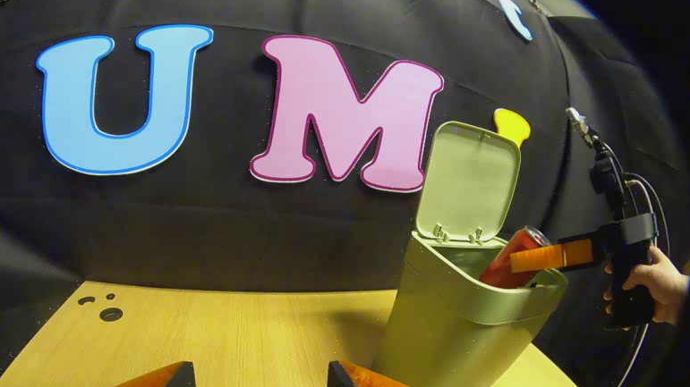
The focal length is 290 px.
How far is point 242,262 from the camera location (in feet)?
1.75

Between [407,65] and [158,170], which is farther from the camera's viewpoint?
[407,65]

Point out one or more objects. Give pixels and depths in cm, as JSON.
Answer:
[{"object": "bin", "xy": [463, 330], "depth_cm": 26.1}, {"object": "bare worktop", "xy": [257, 339], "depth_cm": 43.9}]

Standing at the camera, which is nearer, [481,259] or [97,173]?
[97,173]

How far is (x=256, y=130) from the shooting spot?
17.43 inches

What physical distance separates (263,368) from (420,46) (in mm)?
726

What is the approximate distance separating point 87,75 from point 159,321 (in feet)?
1.78

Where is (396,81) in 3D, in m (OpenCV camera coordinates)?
(0.108, -0.235, 0.496)

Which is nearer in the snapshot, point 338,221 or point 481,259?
point 481,259

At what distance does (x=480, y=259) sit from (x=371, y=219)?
0.24 m

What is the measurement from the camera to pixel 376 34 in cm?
45.5

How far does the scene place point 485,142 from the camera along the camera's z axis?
16.97 inches

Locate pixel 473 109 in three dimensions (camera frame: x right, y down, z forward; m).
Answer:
(0.301, -0.219, 0.576)

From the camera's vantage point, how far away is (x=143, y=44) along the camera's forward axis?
1.031 ft

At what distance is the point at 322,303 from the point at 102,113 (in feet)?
2.05

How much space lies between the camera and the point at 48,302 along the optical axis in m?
0.34

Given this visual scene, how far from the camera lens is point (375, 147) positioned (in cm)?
52.8

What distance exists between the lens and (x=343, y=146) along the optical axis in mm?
501
